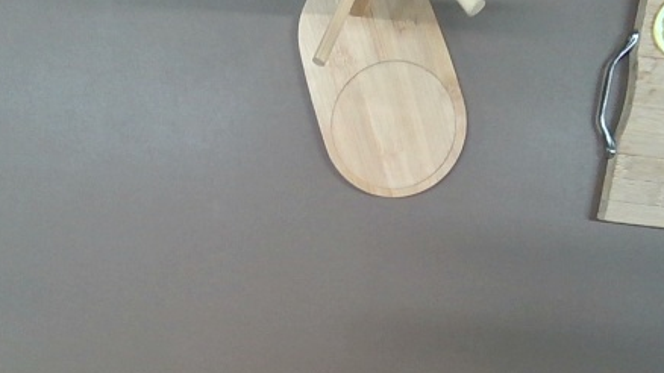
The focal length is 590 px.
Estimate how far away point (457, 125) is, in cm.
56.0
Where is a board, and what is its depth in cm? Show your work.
Location: (387, 97)
Edges: (312, 101), (449, 59)
Size in pixels = sqrt((449 - 312)^2 + (101 - 59)^2) = 143 px
True size ≈ 13.5 cm
Depth = focal length * true size / size in pixels = 590 * 13.5 / 143 = 55.7 cm
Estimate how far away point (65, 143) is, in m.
0.575
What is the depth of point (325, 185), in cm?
57.9
